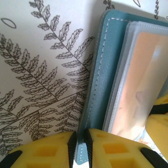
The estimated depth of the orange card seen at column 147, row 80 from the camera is 90mm.
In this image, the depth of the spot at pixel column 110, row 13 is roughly 62mm.
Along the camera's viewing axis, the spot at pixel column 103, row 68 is 73mm out.
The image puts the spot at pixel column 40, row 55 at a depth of 60mm.
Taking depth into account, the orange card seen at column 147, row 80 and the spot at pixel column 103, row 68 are 36mm apart.
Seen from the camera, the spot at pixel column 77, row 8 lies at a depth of 60mm.
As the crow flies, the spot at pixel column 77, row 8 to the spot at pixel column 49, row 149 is 70mm.
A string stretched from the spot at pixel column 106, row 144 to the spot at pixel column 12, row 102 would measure 50mm.
